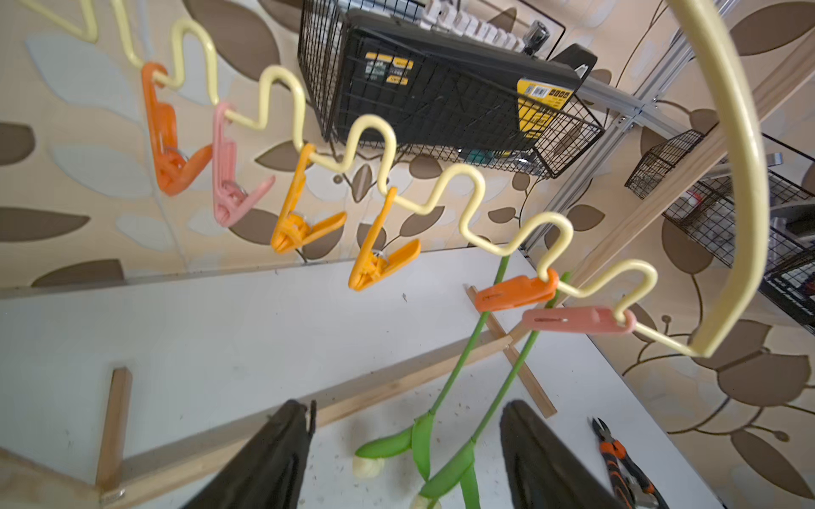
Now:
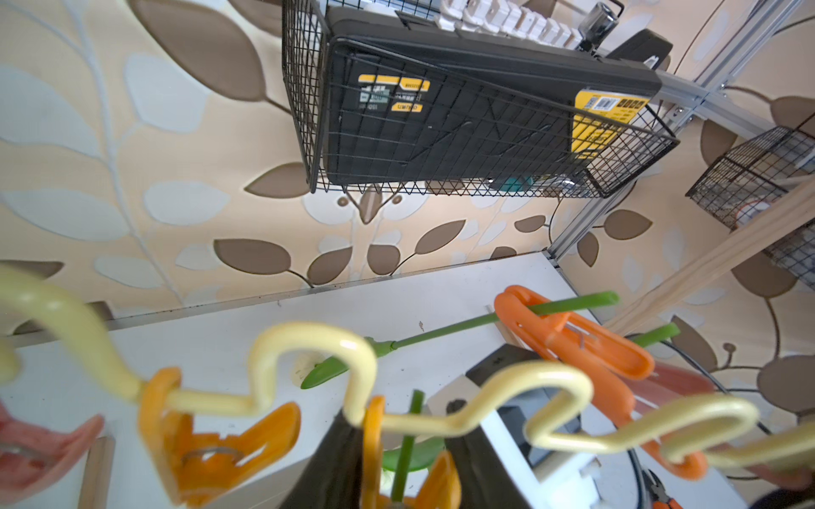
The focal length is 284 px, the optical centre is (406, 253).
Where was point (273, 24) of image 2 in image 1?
[292, 22]
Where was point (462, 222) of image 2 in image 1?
[442, 208]
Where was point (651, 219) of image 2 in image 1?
[604, 212]
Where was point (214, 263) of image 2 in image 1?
[221, 229]
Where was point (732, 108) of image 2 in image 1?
[660, 117]
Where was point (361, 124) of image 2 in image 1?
[365, 90]
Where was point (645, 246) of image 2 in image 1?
[599, 236]
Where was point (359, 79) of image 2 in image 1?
[366, 56]
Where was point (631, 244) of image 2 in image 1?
[588, 234]
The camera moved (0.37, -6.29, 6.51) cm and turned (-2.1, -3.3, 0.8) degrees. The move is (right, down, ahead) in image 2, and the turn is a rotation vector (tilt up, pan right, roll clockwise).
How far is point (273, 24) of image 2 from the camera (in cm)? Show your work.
Match in image 1: (292, 22)
Lens distortion: small, but non-square pixels can throw off triangulation
Depth by eye ≈ 24.8 cm
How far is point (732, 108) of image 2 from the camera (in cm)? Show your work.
Match in image 1: (660, 117)
Lens distortion: small, but non-square pixels can throw off triangulation
Depth by eye ≈ 50.3 cm
